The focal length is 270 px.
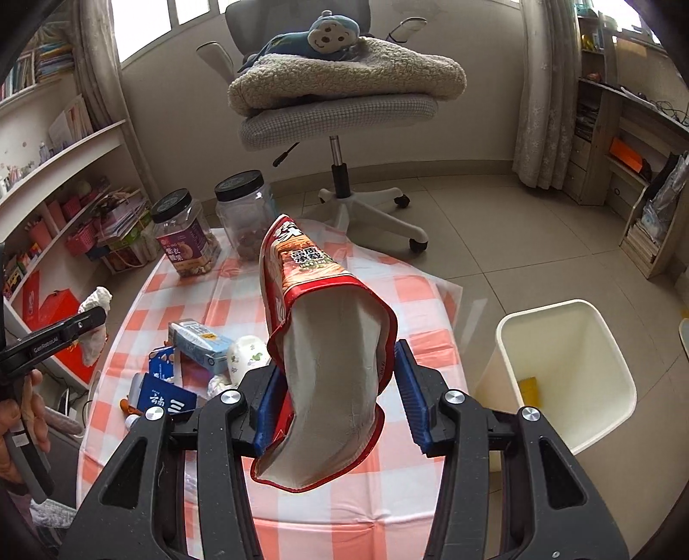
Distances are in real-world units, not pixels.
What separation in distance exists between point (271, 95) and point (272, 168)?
2.808 ft

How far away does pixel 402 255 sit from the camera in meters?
0.87

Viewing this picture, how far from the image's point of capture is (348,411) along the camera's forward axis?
0.08 m

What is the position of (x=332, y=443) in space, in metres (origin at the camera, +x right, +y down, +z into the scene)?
(-0.004, 0.057, 0.082)

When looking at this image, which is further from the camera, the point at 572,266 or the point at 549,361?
the point at 572,266

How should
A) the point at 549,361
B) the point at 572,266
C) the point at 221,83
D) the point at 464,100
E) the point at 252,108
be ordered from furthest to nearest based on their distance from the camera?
the point at 464,100, the point at 221,83, the point at 572,266, the point at 252,108, the point at 549,361

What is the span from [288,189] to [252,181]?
98.3cm

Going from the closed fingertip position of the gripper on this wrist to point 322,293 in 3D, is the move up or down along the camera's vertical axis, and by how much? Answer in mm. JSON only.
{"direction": "up", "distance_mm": 33}

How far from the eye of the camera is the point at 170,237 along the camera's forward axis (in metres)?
0.43

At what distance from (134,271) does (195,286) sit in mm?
1043

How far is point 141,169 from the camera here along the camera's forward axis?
3.288 feet

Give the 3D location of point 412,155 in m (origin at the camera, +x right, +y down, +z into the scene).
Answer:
(0.352, -0.662, 1.246)

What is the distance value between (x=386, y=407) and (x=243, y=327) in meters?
0.25

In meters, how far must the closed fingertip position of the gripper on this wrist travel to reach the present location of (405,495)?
0.20

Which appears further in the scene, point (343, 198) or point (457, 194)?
point (457, 194)

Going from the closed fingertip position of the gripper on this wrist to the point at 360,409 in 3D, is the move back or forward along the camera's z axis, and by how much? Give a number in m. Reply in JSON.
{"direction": "back", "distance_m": 0.045}

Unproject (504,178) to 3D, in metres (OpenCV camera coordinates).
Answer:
(0.903, -0.587, 1.229)

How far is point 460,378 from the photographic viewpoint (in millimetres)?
287

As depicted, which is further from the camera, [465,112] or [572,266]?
[465,112]

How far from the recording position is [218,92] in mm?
920

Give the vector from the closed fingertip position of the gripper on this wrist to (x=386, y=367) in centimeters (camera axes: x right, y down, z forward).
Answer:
(1.6, -0.2, -2.5)

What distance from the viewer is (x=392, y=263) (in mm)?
475

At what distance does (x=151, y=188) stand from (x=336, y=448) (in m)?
1.55

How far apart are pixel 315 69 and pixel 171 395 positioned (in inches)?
23.93

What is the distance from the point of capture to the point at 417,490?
0.658 ft

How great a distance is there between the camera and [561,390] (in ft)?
1.21

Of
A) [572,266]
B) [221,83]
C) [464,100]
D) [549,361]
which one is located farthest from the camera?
[464,100]
